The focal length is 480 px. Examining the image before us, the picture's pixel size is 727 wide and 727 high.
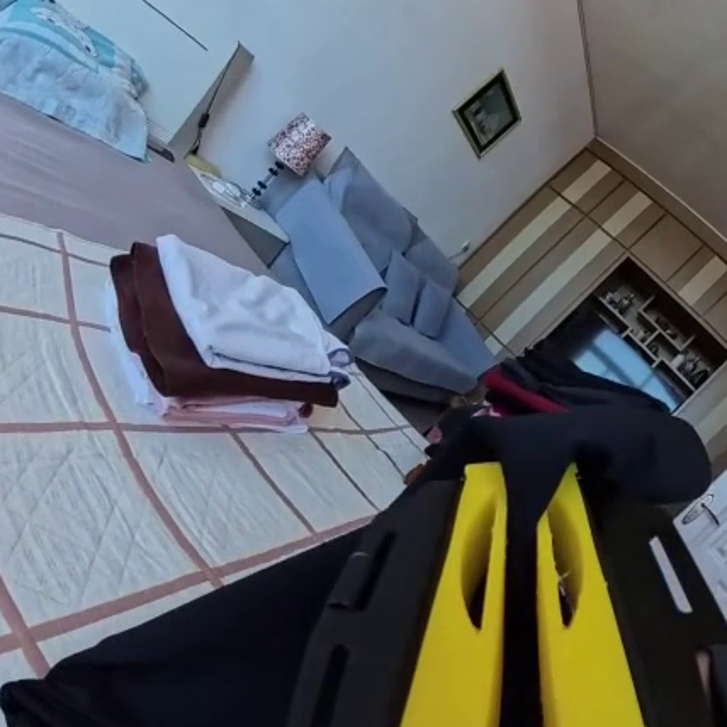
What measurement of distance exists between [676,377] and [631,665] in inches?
162.12

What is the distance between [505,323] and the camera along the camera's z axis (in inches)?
160.11

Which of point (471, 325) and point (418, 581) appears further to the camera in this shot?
point (471, 325)

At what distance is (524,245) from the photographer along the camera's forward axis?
4.048 m

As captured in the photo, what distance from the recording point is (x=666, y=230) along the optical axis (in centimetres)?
343.4

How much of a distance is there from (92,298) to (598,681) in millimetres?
733

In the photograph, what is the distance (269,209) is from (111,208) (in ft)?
5.110

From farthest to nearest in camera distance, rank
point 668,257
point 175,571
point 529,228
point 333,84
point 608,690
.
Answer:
point 529,228 → point 668,257 → point 333,84 → point 175,571 → point 608,690

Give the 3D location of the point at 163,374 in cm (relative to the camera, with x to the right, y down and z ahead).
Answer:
(-20.2, 0.4, 47.6)

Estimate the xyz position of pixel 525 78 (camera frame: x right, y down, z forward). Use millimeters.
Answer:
(947, -1991, 2895)

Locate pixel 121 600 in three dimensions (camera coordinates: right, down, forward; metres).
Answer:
(-0.190, 0.159, 0.311)

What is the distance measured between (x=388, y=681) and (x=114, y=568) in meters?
0.351

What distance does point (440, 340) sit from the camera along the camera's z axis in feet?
12.168

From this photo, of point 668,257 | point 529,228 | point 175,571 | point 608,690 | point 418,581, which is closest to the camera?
point 608,690

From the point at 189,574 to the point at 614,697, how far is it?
395 millimetres

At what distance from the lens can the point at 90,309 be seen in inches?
24.14

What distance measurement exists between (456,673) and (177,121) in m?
2.226

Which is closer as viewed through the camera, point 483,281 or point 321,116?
point 321,116

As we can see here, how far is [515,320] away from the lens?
402.5 centimetres

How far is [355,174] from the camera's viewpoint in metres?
2.554

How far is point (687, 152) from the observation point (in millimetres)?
2824

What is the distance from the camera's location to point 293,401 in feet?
2.125
